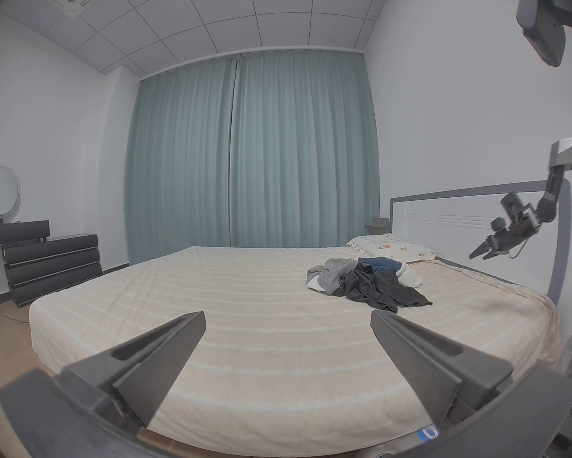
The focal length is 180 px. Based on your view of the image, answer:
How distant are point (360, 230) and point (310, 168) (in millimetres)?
899

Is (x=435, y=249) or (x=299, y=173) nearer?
(x=435, y=249)

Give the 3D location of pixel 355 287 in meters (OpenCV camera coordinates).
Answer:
(0.261, 0.221, 0.637)

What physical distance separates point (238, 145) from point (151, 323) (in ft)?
6.282

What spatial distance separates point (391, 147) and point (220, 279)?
1.875 meters

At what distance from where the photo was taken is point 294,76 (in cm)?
179.3

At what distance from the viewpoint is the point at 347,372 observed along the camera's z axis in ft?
0.986

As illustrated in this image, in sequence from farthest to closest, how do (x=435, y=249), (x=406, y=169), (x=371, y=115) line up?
(x=371, y=115) > (x=406, y=169) > (x=435, y=249)

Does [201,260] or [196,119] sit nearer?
[201,260]

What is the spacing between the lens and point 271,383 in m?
0.282

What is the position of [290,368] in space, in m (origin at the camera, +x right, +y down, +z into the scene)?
(0.009, 0.294, 0.323)

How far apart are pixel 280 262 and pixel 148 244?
1.993 meters

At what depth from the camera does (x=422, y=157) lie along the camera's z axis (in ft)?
3.628

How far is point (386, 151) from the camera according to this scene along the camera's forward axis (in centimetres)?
165.0

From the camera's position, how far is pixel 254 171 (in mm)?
1909

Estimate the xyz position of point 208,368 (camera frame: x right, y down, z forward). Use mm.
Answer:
(-162, 295, 305)

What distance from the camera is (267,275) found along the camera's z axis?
2.983 feet

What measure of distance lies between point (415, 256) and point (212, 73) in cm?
297.9

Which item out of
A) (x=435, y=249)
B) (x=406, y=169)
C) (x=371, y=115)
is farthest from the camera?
(x=371, y=115)

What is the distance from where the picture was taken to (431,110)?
90.0 centimetres

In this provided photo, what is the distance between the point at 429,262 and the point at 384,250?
32.0 centimetres

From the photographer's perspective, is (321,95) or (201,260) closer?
(201,260)

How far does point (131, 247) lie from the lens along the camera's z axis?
6.725 ft
